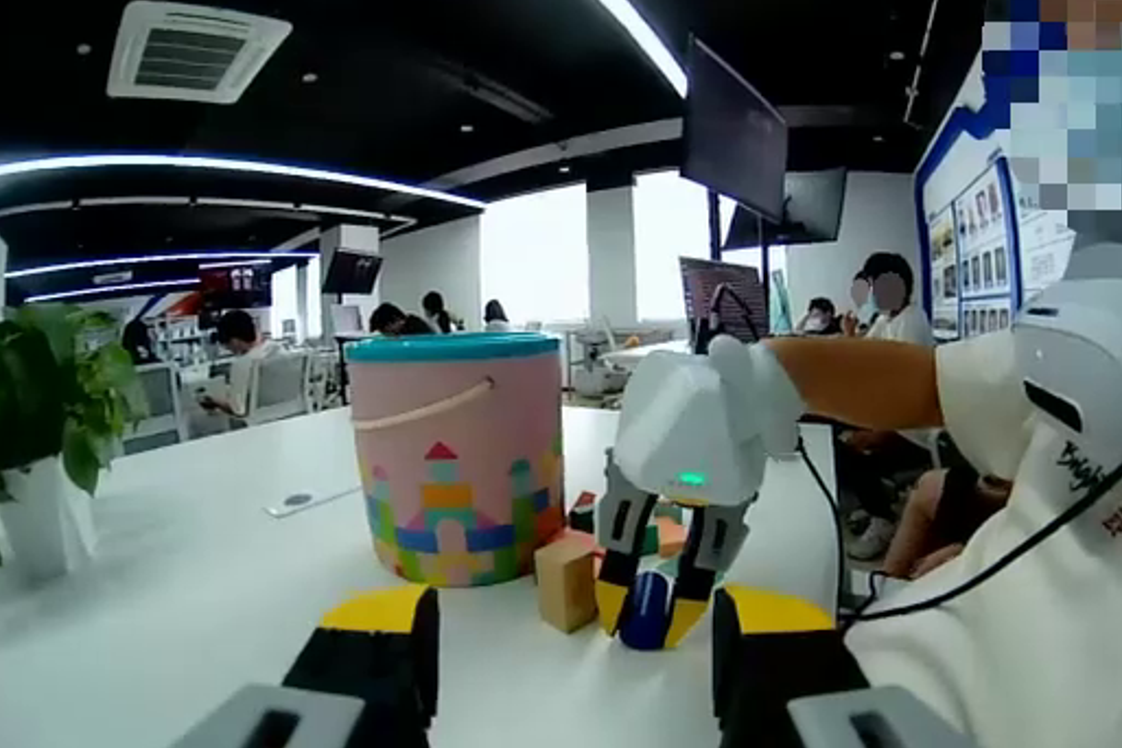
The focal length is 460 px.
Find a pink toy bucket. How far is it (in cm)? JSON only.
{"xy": [458, 412], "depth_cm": 33.2}
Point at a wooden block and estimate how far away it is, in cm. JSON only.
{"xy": [565, 561], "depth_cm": 29.1}
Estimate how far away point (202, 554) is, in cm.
35.5
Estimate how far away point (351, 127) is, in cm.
332.8
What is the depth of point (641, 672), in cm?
25.2
